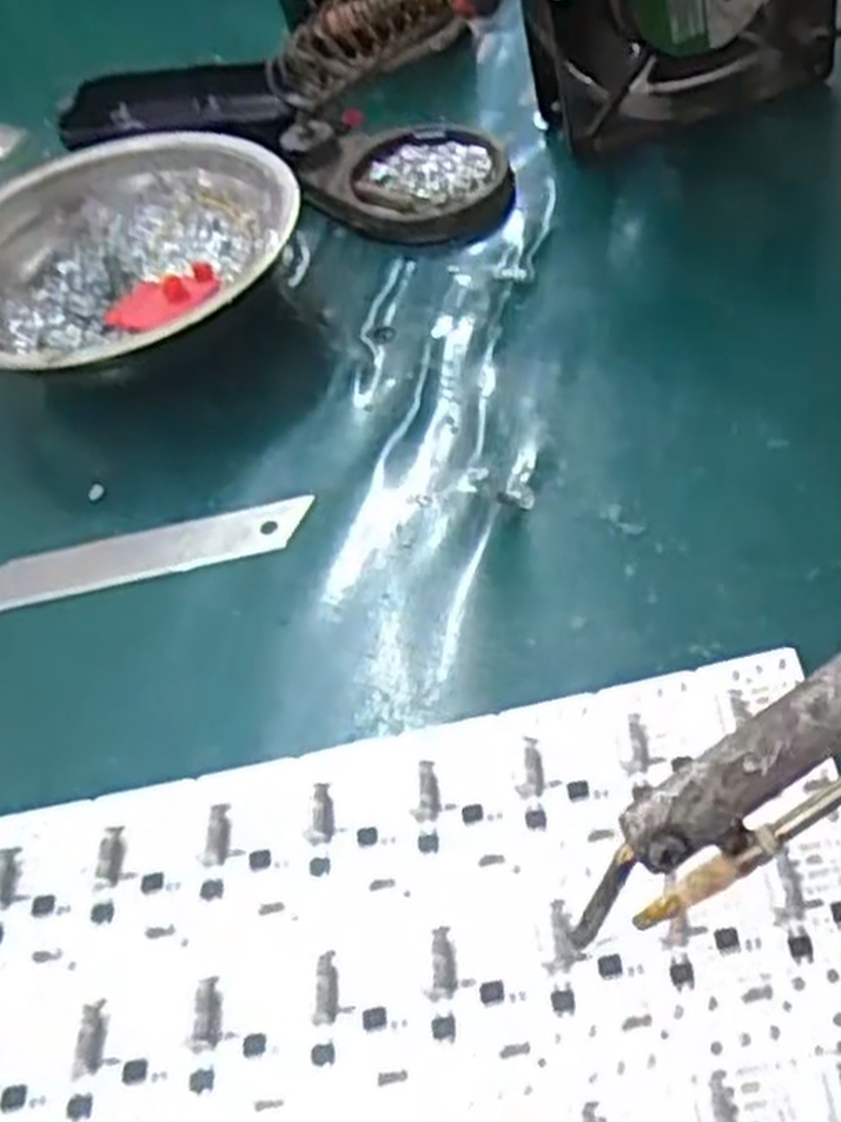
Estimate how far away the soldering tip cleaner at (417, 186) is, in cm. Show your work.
Opposite edges: (302, 194), (515, 181)
Physical size: about 8.6 cm
Size in pixels = sqrt((515 - 302)^2 + (194 - 181)^2) = 213 px
Focal length: about 1110 px
Depth = focal length * physical size / size in pixels = 1110 * 8.6 / 213 = 44.8 cm
